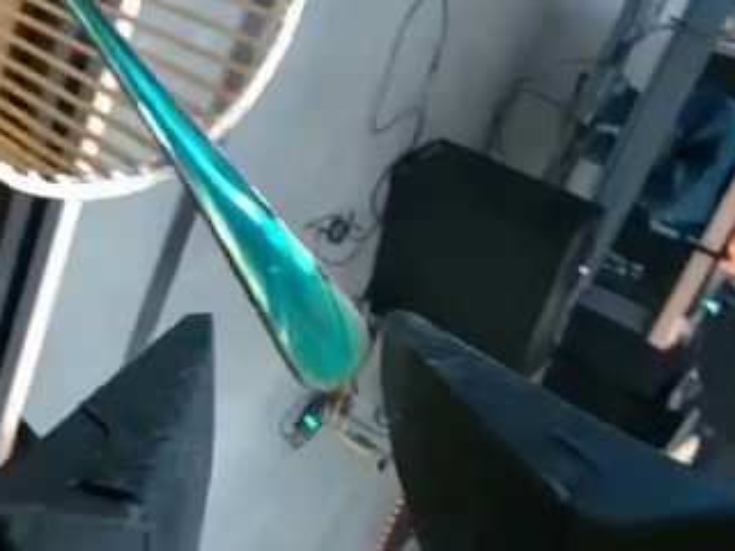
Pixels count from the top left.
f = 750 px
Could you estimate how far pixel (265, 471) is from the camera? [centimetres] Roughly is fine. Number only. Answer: 249
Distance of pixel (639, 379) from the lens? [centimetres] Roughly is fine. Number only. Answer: 253
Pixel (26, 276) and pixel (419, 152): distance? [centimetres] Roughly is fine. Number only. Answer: 195
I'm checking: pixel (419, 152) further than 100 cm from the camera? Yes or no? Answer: yes
